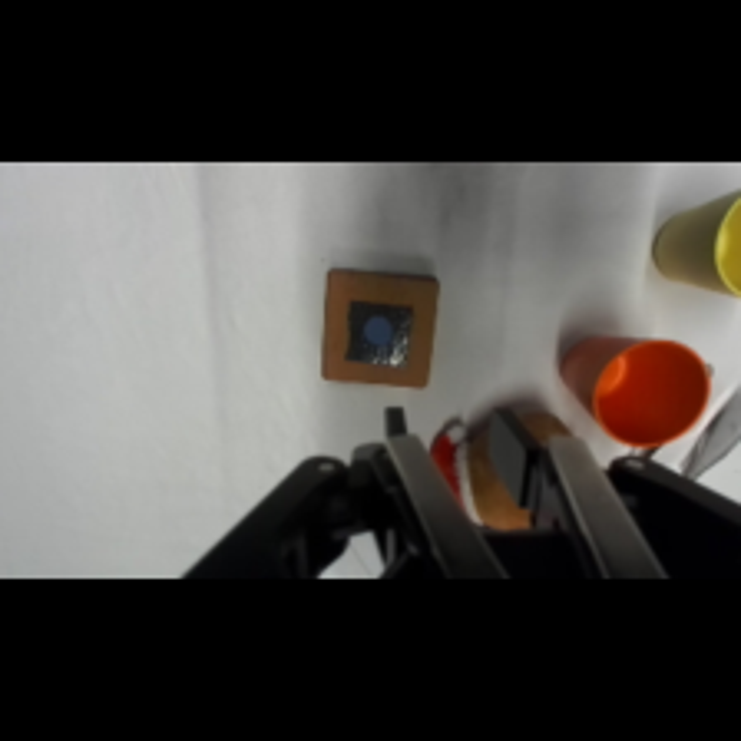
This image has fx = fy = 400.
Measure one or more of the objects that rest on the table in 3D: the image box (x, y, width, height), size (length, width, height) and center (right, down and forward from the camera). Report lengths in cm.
orange cup: [562, 337, 149, 113], [8.0, 7.9, 7.7], [19.8, 1.1, 32.0] cm

